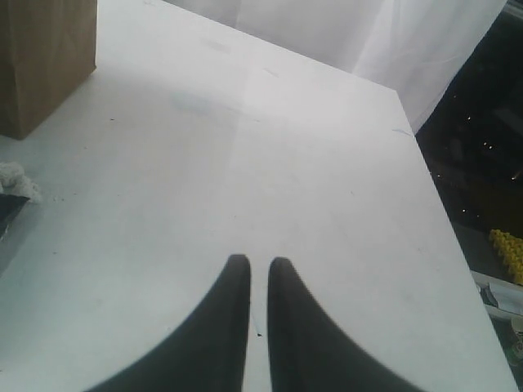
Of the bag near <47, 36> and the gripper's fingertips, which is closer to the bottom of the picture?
The gripper's fingertips are nearer the bottom of the picture than the bag near <47, 36>.

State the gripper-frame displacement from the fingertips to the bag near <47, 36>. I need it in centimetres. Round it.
17 centimeters to the left, 7 centimeters up and 24 centimeters forward to get there.

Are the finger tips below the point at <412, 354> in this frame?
No.

